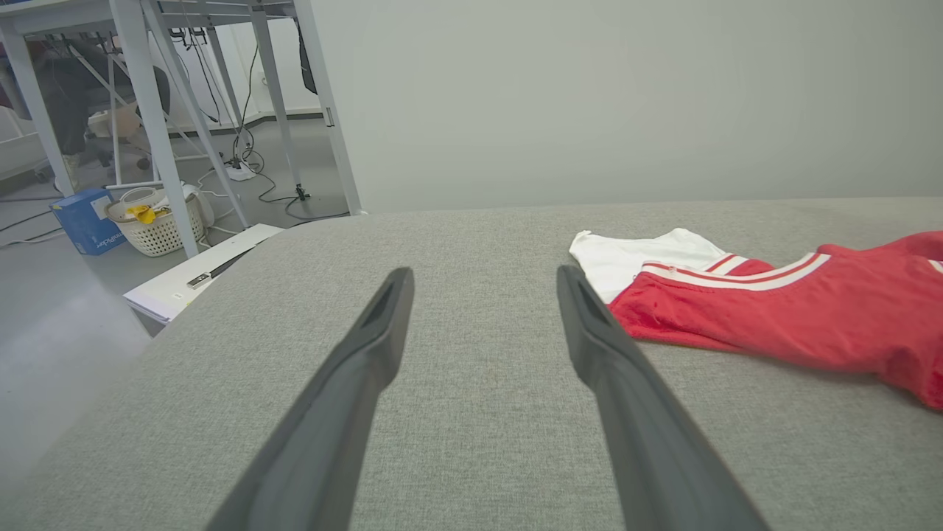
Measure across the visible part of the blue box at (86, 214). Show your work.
Physical size: about 19.3 cm
Opposite edges: (76, 193), (105, 250)
Size in the image = sqrt((105 - 76)^2 + (250 - 193)^2) = 64 px
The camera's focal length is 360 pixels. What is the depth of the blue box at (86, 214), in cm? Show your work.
Depth = focal length * physical size / size in the image = 360 * 19.3 / 64 = 108.6 cm
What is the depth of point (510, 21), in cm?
52.3
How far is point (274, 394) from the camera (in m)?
0.23
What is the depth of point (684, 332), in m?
0.24
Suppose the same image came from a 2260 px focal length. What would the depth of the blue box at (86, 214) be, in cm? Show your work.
Depth = focal length * physical size / size in the image = 2260 * 19.3 / 64 = 681.5 cm
